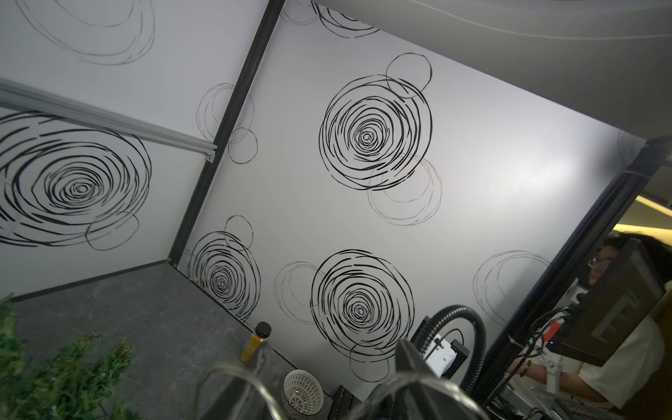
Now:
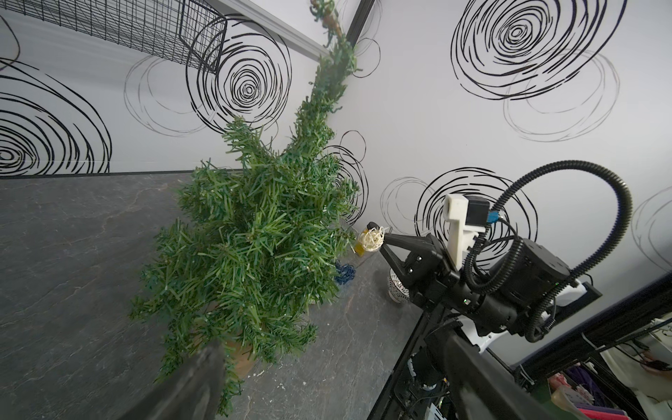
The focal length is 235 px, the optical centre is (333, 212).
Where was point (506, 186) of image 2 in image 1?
[382, 265]
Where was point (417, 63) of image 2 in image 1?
[292, 154]
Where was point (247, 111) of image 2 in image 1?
[81, 212]
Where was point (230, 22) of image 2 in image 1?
[34, 119]
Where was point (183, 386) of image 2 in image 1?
on the gripper
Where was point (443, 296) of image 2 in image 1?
moved
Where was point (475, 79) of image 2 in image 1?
[343, 172]
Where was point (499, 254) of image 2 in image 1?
[389, 332]
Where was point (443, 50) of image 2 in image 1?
[312, 146]
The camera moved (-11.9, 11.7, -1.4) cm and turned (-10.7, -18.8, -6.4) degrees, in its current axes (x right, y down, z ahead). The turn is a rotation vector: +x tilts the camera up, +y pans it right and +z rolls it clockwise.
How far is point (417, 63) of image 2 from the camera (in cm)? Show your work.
Match in image 1: (292, 154)
Lens distortion: small, but non-square pixels can throw off triangulation
Depth: about 72.3 cm
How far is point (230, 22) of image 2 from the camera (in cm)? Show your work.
Match in image 1: (34, 119)
Lens distortion: small, but non-square pixels can throw off triangulation
Depth: about 55.9 cm
